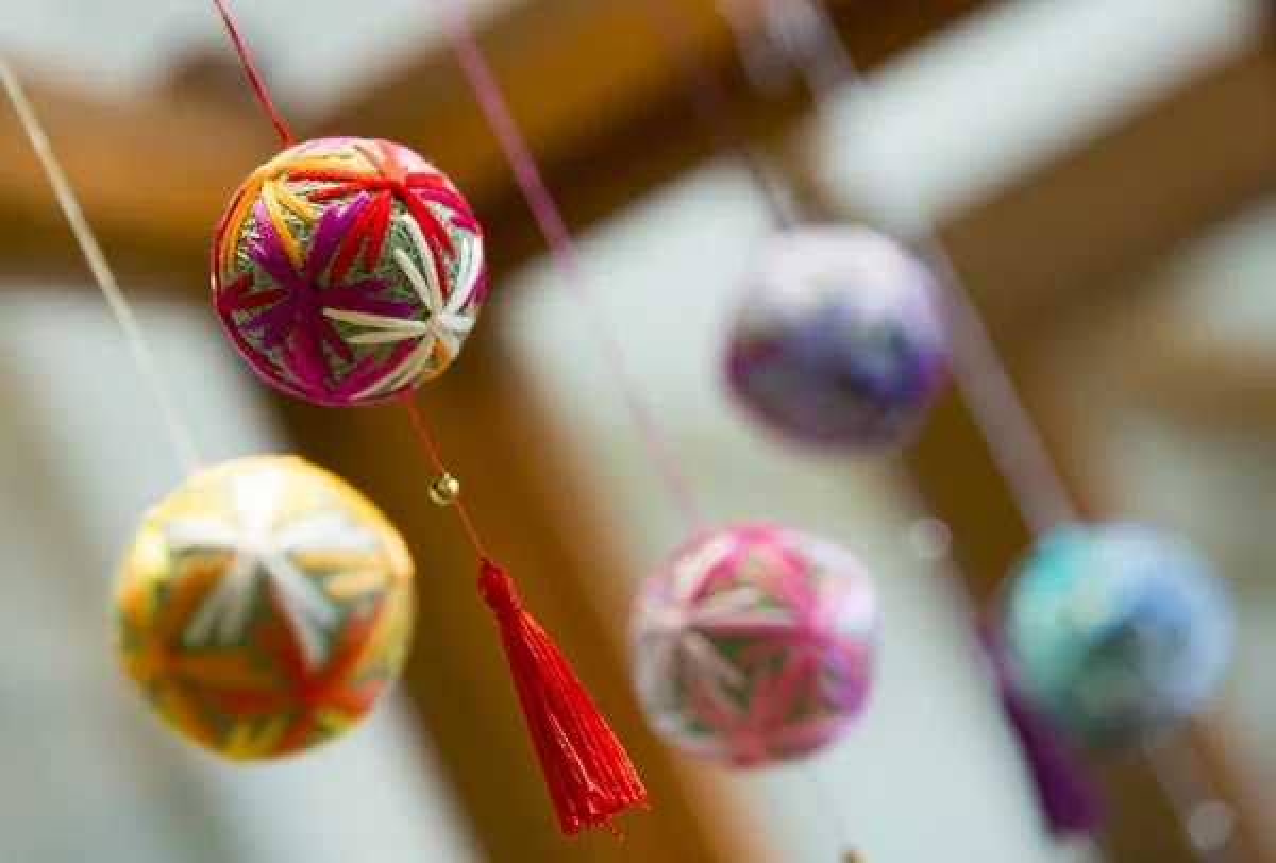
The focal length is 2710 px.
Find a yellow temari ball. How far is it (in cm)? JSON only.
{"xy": [264, 606], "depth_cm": 39.2}
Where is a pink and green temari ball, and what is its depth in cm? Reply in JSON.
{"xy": [347, 271], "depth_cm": 37.9}
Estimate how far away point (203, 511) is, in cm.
39.9
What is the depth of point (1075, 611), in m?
0.54
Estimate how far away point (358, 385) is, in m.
0.39
